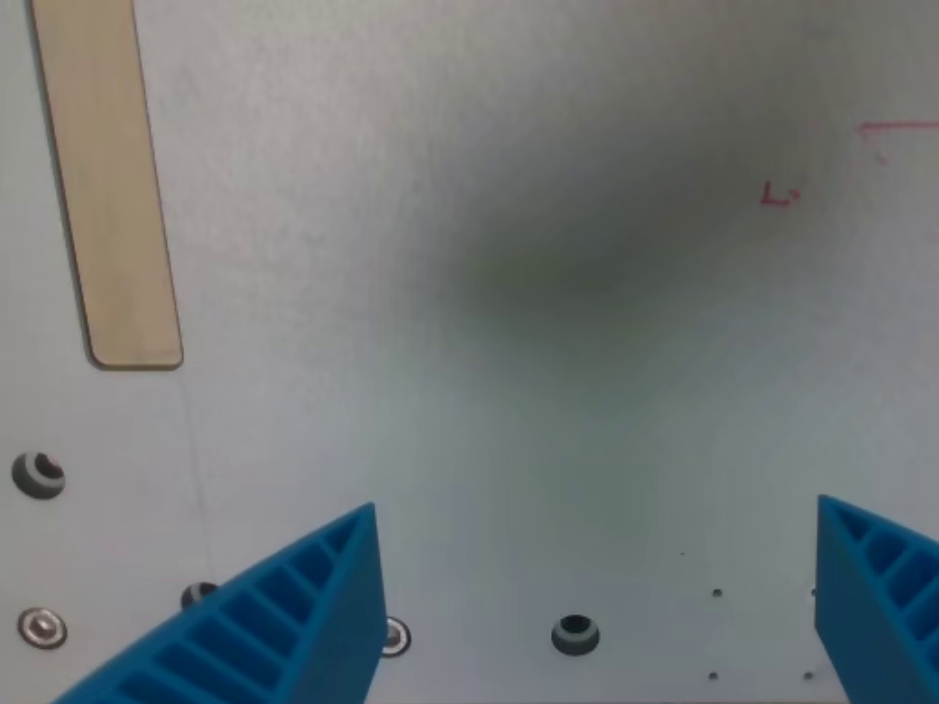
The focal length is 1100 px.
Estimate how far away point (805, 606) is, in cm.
32.1
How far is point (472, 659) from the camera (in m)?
0.326
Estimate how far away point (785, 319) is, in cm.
28.4
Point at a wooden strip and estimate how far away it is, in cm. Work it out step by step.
Position in the image: (113, 182)
Edge pixels: (60, 190), (158, 177)
Span in pixels = sqrt((158 - 60)^2 + (190 - 177)^2) = 99 px
True span: about 2.4 cm
Depth = focal length * true span / span in pixels = 1100 * 2.4 / 99 = 26.7 cm
